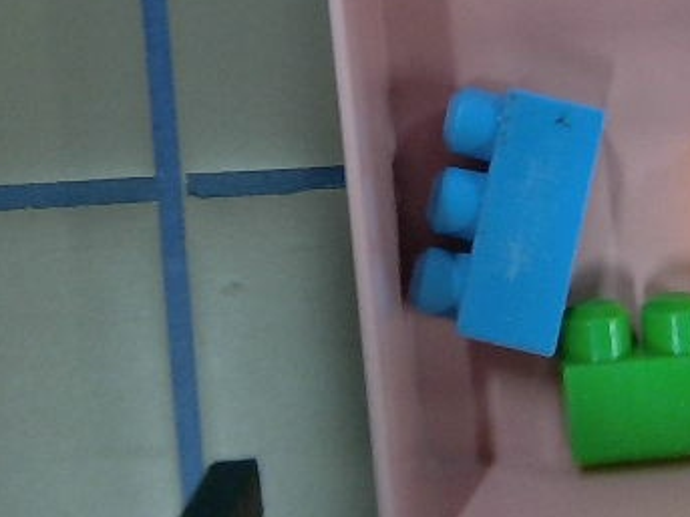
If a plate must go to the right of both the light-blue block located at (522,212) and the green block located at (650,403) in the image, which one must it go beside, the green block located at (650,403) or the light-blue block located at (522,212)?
the green block

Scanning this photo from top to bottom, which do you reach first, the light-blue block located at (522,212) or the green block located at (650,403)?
the light-blue block

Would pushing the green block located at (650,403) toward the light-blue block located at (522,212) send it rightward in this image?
no

